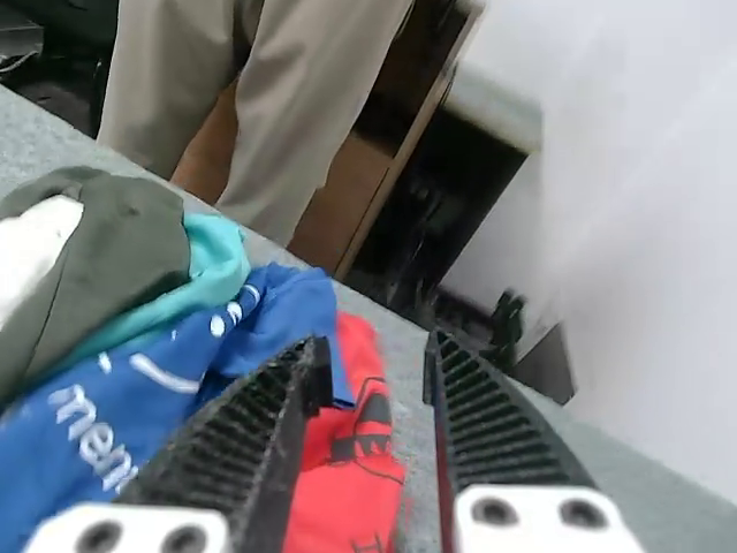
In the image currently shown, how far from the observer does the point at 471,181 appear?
1.236 m

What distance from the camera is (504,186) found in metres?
1.237

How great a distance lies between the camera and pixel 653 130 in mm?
1174

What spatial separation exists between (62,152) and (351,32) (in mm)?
342

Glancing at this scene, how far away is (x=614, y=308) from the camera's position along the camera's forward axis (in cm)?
110.4

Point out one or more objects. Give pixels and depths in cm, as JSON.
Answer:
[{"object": "red shirt", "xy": [346, 485], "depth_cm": 29.6}]

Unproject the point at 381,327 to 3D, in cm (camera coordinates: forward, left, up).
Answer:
(45.8, -1.7, -5.1)

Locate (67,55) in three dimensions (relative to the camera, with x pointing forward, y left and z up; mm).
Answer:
(1476, 831, 599)

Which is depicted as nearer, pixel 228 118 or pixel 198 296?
pixel 198 296

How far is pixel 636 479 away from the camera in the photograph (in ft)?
1.442

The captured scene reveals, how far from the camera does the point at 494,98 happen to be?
3.985 ft

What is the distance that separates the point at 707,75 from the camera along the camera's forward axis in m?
1.085

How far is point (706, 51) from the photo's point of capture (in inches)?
42.49

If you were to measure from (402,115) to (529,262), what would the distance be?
569mm

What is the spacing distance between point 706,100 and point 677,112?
0.057 m

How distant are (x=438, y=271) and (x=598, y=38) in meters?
0.663

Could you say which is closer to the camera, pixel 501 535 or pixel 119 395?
pixel 501 535

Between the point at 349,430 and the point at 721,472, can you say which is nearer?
the point at 349,430
